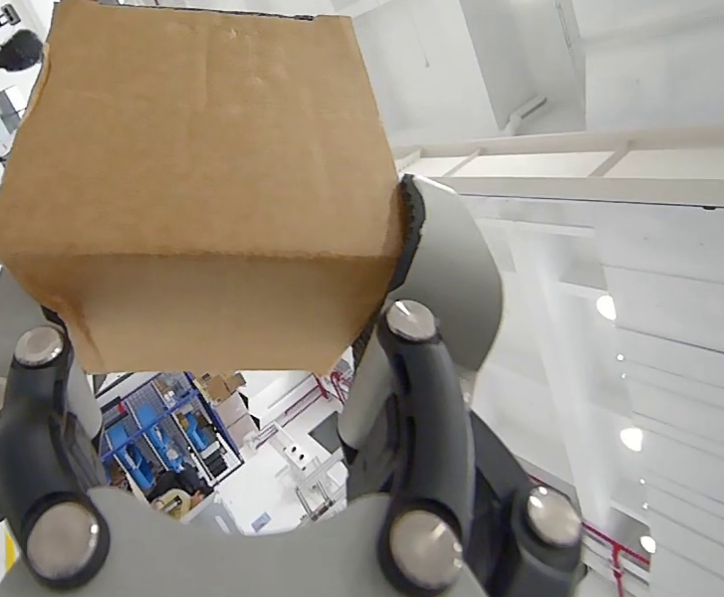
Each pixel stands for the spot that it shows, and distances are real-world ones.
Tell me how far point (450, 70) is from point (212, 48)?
469.3cm

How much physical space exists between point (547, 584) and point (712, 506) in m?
5.542

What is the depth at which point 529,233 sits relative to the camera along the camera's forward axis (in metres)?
4.201

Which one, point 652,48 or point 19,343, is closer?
point 19,343

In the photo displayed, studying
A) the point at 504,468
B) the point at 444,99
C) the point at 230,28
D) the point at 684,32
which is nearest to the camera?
the point at 504,468

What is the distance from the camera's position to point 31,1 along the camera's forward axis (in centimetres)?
489.1

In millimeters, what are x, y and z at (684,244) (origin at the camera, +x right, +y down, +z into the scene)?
(2056, -361, 3423)

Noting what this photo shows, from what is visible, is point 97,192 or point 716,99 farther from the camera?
point 716,99

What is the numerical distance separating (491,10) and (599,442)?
4.150 metres

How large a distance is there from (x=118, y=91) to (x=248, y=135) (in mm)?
31

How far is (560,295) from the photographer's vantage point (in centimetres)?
441.5

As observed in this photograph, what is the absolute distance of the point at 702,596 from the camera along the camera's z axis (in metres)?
5.141

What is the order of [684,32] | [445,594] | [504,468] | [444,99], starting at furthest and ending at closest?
[444,99] > [684,32] > [504,468] > [445,594]

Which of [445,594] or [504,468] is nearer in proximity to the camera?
[445,594]

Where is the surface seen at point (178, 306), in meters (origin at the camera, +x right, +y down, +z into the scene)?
(-0.038, 0.002, 0.097)

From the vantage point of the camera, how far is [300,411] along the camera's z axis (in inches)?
229.96

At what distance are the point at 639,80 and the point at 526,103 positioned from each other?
94.0cm

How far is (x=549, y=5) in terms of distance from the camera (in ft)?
11.835

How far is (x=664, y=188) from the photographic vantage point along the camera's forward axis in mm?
3068

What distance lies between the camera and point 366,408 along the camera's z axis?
0.310 ft

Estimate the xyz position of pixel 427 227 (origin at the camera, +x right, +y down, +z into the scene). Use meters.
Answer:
(0.012, -0.014, 0.094)

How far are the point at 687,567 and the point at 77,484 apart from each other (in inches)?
249.09

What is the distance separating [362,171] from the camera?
0.101 meters
